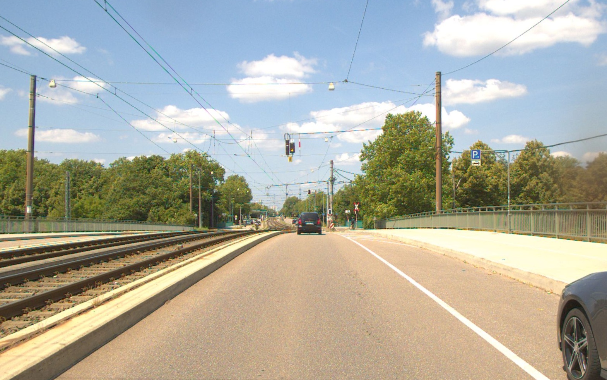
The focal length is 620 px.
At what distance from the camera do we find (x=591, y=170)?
252ft

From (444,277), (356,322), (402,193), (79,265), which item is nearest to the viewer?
(356,322)

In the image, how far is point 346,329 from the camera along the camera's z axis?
25.0ft

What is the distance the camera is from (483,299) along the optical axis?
9996mm

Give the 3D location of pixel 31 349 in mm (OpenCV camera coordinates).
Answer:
(-2421, 1356, 5639)

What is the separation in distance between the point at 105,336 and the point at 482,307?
17.6 feet

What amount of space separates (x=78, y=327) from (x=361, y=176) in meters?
72.3

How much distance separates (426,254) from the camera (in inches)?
800

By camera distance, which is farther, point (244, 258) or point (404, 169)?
point (404, 169)

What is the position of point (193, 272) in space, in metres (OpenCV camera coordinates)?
(-2.12, 1.51, 12.10)

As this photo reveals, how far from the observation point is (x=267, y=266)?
15650 mm

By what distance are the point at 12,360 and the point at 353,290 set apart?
673 centimetres

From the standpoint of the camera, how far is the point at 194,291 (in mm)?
10908

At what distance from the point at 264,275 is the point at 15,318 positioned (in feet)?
21.4

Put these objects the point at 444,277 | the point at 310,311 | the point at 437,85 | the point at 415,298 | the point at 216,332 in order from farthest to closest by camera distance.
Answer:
1. the point at 437,85
2. the point at 444,277
3. the point at 415,298
4. the point at 310,311
5. the point at 216,332

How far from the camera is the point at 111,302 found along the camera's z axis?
8265mm

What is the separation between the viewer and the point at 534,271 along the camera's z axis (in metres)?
12.0

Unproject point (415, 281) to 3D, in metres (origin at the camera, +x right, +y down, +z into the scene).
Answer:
(2.24, 1.75, 12.37)

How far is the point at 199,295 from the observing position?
10.3 metres

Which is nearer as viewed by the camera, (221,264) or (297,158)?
(221,264)

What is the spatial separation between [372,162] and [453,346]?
72.8 m

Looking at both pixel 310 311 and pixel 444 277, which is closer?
pixel 310 311

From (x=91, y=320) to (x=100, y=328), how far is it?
391 mm
